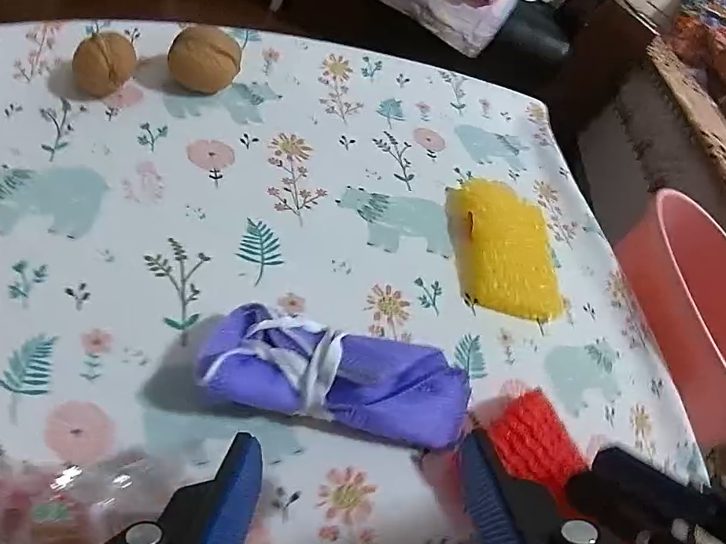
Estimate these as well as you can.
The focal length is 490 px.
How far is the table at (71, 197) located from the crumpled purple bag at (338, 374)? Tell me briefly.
Straight line: 5.2 in.
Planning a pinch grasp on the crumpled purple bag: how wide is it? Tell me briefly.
It's about 1.2 in across.
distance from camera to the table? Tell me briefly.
Depth: 6.7 in.
